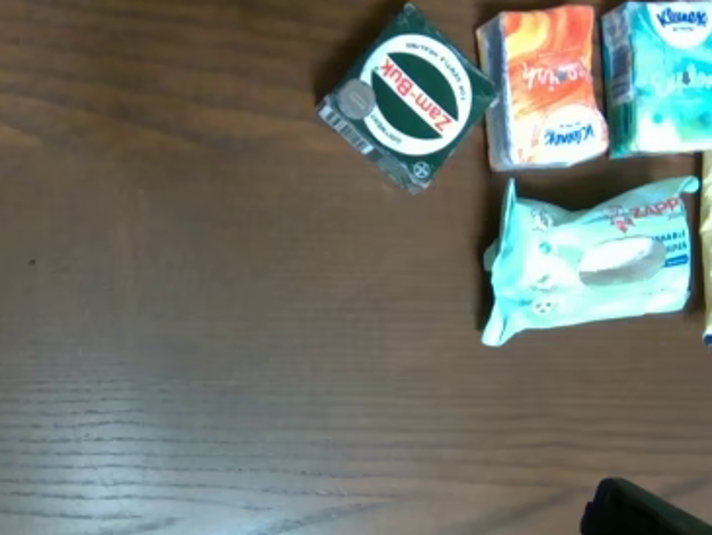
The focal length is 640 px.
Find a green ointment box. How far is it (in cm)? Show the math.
Position in the image: (406, 106)
Endpoints: (363, 155), (457, 49)
Size in pixels = √((457 − 363)² + (155 − 49)²) = 142 px
Real size ≈ 6.6 cm
Depth = focal length × real size / size in pixels = 640 × 6.6 / 142 = 29.7 cm
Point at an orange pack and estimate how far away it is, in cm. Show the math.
Position in the image: (535, 45)
Endpoints: (534, 13), (550, 164)
Size in pixels = √((550 − 534)² + (164 − 13)²) = 152 px
Real size ≈ 7.2 cm
Depth = focal length × real size / size in pixels = 640 × 7.2 / 152 = 30.3 cm
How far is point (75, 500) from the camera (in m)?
0.307
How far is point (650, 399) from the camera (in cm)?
35.2
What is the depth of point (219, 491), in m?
0.317
